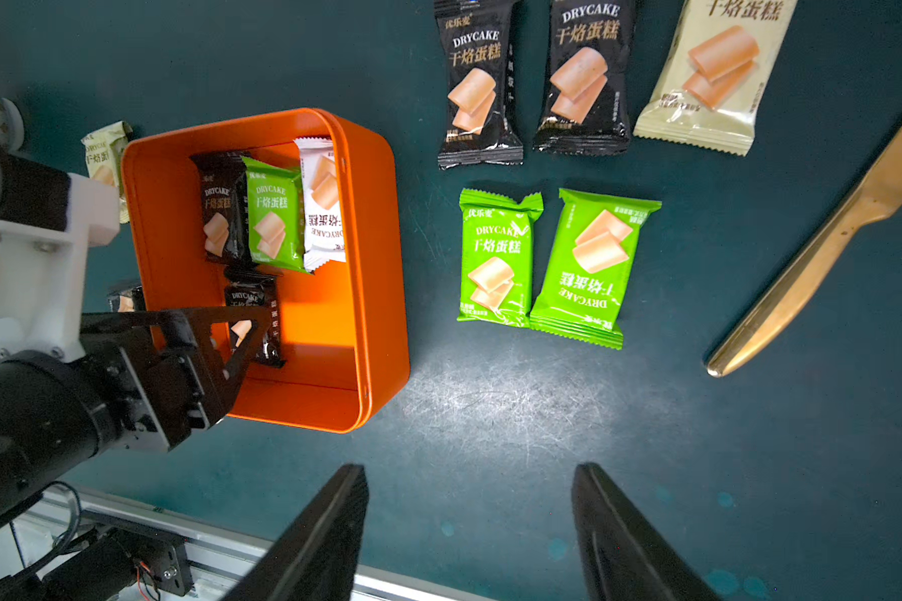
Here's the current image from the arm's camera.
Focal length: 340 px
to line up with the gold knife at (x=824, y=234), should the gripper go left or right?
a. right b. left
a
Someone wants to drag the gold knife at (x=824, y=234) to the orange storage box at (x=380, y=260). Do they drag it right or left in the picture?
a. right b. left
b
